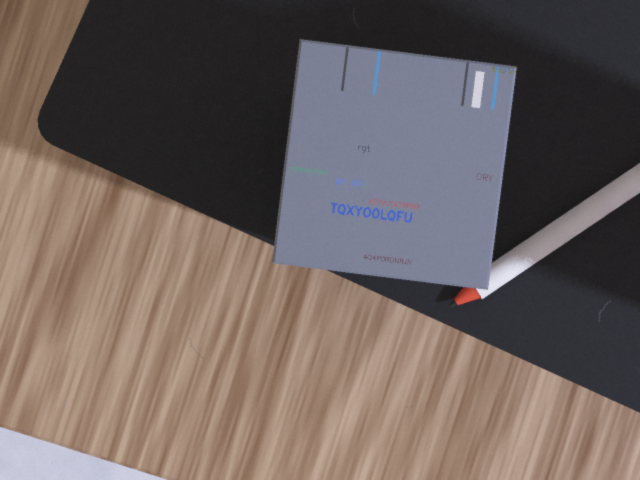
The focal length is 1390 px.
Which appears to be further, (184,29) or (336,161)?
(184,29)

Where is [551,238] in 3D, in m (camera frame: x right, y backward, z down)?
(0.106, -0.633, -0.001)

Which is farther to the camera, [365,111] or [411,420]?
[411,420]

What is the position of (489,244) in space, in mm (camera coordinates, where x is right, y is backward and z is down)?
(54, -445, 1)

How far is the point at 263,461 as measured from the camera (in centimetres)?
64.7

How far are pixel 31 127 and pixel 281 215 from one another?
23.6cm

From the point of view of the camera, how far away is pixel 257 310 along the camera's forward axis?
64.5 centimetres

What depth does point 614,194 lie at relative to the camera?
24.92 inches

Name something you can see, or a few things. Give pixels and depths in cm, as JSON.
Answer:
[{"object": "box", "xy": [394, 164], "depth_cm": 44.4}]

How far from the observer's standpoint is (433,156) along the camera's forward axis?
1.456 feet

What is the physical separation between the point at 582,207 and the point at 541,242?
0.025 meters

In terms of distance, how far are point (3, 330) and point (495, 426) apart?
9.18 inches

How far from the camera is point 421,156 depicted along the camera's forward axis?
444mm

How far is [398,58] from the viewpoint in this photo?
443 mm

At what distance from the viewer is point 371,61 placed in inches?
17.43

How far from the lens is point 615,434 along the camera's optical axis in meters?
0.648

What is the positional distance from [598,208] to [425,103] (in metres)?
0.213
